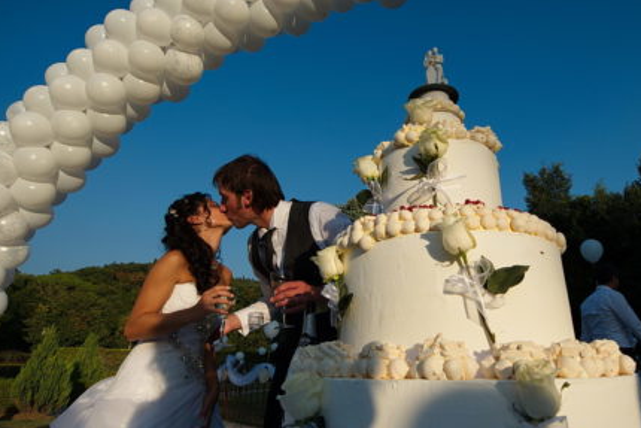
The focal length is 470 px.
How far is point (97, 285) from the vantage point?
5027 centimetres

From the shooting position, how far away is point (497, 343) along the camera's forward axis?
6.89ft

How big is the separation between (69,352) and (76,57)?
962 inches

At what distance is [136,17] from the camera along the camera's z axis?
3.81 m

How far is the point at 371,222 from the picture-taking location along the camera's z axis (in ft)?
8.24

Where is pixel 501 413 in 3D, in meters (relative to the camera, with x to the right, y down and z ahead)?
(0.70, 0.76, 1.76)

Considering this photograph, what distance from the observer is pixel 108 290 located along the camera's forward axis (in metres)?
50.0

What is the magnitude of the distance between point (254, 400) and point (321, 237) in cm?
1359

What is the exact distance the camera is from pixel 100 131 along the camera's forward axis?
3.99 meters

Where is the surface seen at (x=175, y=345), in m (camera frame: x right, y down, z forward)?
(-1.15, 1.06, 4.02)

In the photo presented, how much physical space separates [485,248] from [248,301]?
3961cm

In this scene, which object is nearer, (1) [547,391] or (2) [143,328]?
(1) [547,391]

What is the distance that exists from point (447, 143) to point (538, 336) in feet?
4.00

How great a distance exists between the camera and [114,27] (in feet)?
12.6

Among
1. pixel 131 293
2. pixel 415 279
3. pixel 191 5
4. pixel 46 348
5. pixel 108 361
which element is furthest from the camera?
pixel 131 293

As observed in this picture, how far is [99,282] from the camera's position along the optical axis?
175 feet

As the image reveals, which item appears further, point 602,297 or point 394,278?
point 602,297

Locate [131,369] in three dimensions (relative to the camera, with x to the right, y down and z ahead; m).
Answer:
(-1.44, 1.20, 3.89)

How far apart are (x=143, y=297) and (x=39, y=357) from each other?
530 inches

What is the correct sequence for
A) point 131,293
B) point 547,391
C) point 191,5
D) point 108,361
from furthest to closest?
point 131,293
point 108,361
point 191,5
point 547,391

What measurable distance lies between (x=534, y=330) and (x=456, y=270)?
0.47 m

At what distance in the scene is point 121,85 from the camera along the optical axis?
3816 mm

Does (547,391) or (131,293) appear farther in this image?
(131,293)
